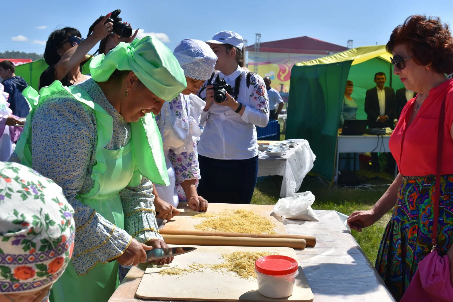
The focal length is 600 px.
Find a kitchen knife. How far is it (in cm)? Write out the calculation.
Location: (166, 252)
Edges: (146, 256), (196, 248)
Size in the image = sqrt((196 - 146)^2 + (256 - 248)^2) = 51 px
Real size ≈ 17.0 cm
Depth = focal length * real size / size in the image = 600 * 17.0 / 51 = 200.0 cm
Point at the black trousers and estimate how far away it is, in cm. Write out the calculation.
Location: (227, 179)
Edges: (199, 179), (256, 179)
Size in the image = 256 - 199 = 57 px
Real size ≈ 31.9 cm
Depth = focal length * real size / size in the image = 600 * 31.9 / 57 = 335.8 cm
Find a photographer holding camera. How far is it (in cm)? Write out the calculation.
Location: (231, 124)
Edges: (228, 202), (234, 33)
Size in the image = sqrt((234 - 228)^2 + (202 - 33)^2) = 169 px
Real size ≈ 95.8 cm
Depth = focal length * real size / size in the image = 600 * 95.8 / 169 = 340.1 cm
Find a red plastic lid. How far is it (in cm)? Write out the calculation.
Location: (276, 265)
Edges: (255, 265), (297, 265)
Size in the image = 297 - 255 = 42 px
Real size ≈ 13.6 cm
Depth = focal length * real size / size in the image = 600 * 13.6 / 42 = 194.3 cm
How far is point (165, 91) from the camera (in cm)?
194.0
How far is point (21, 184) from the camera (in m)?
1.44
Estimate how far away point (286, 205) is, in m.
2.58
